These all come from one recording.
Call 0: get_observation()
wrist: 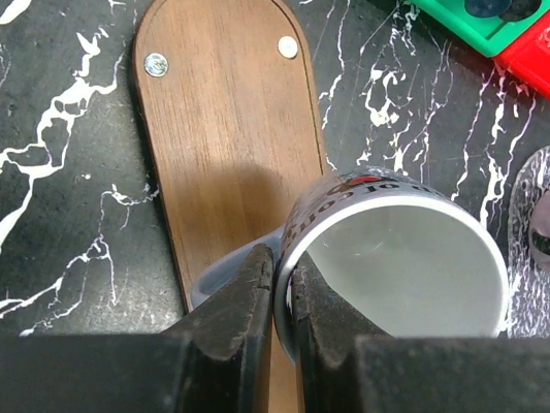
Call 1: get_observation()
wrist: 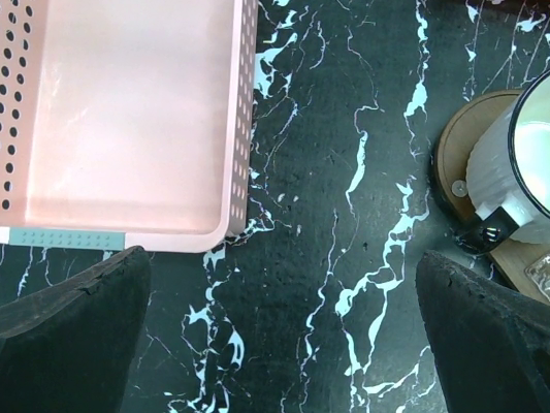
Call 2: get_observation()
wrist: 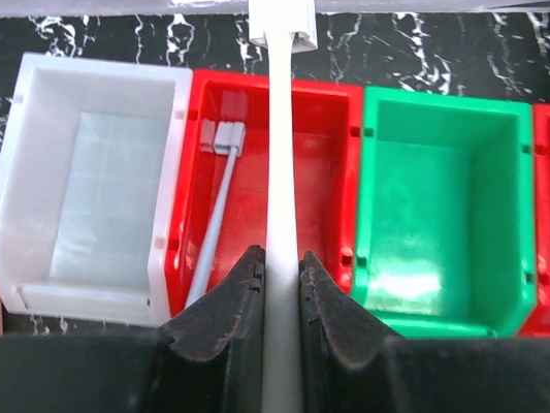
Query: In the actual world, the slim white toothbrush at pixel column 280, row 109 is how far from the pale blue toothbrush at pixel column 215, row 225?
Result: Around 19.6 cm.
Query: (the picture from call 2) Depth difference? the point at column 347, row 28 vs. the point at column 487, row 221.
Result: 7.0 cm farther.
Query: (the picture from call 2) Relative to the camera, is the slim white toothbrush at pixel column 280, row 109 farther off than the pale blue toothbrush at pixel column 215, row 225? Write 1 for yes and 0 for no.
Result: 0
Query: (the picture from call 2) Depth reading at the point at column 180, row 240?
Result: It's roughly 28.9 cm from the lens.
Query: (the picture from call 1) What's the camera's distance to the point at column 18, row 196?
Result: Approximately 37.0 cm.
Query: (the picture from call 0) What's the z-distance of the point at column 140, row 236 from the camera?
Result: Looks like 26.0 cm.
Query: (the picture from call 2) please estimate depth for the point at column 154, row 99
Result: The depth is 34.8 cm.
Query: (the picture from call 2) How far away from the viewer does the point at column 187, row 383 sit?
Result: It's roughly 4.4 cm from the lens.
